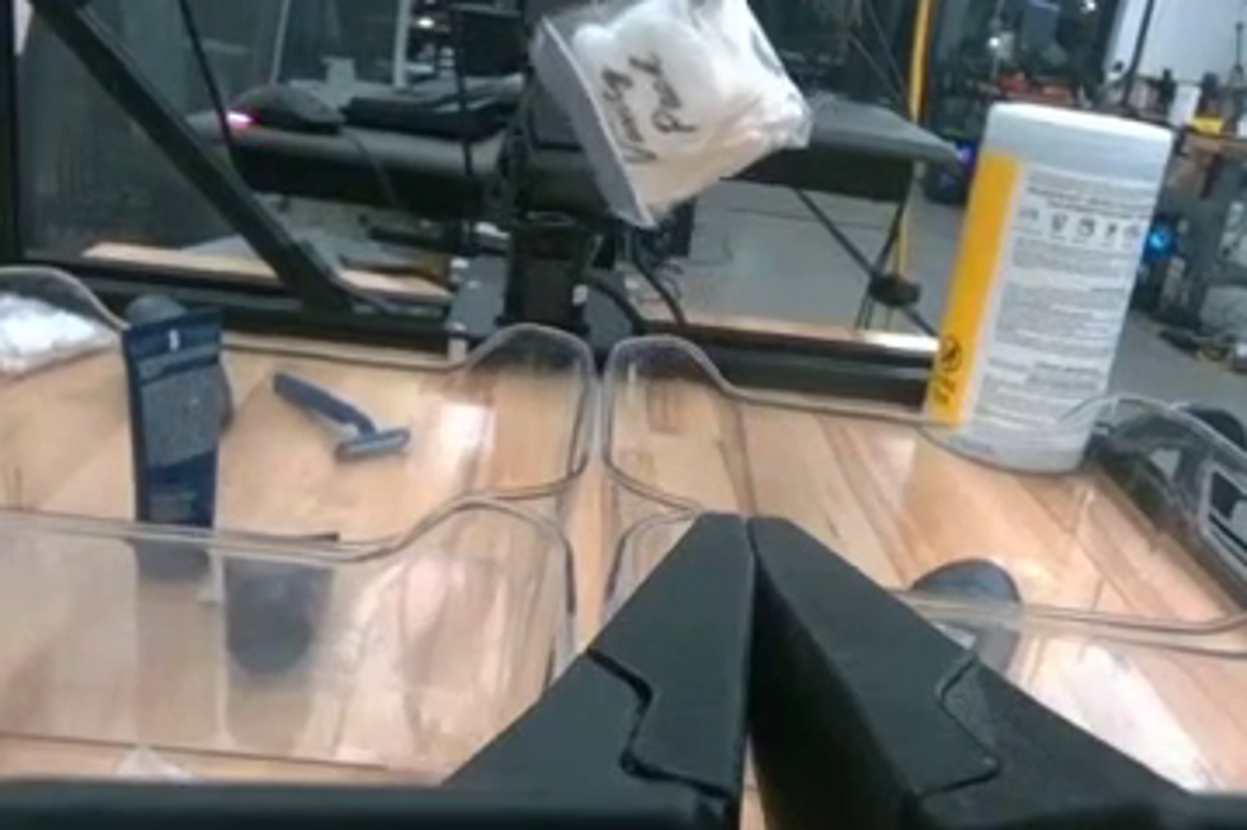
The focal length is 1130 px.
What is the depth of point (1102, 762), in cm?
6.2
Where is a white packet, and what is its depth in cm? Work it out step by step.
Location: (658, 67)
Edge pixels: (578, 134), (761, 34)
Size in the image = sqrt((761 - 578)^2 + (134 - 34)^2) = 209 px
Physical size: about 8.6 cm
Distance = focal length * physical size / size in the image = 1130 * 8.6 / 209 = 46.5 cm
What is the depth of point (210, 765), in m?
0.351
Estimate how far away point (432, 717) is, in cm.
35.3
